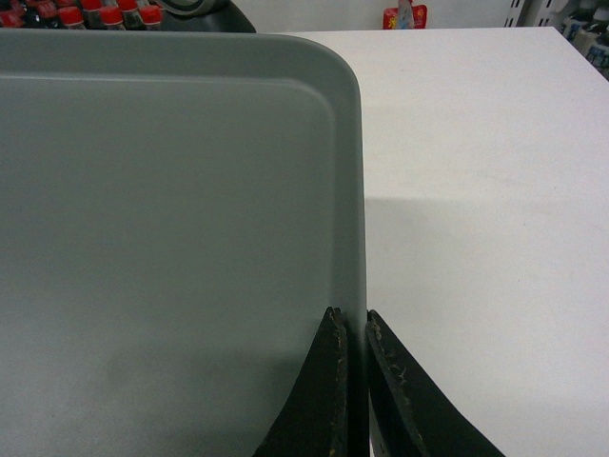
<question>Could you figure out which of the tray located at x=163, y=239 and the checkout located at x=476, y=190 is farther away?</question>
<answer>The checkout lies farther out.</answer>
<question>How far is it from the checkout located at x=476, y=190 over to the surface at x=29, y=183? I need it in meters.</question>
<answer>Approximately 0.263 meters.</answer>
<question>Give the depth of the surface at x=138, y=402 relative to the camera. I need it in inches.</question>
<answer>Its depth is about 3.8 inches.</answer>
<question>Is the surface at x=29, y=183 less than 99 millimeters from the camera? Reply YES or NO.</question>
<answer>NO.</answer>
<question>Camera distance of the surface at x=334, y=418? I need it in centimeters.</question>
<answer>I'd say 6.5 centimeters.</answer>
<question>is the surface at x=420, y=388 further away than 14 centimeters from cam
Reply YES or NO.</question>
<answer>NO.</answer>
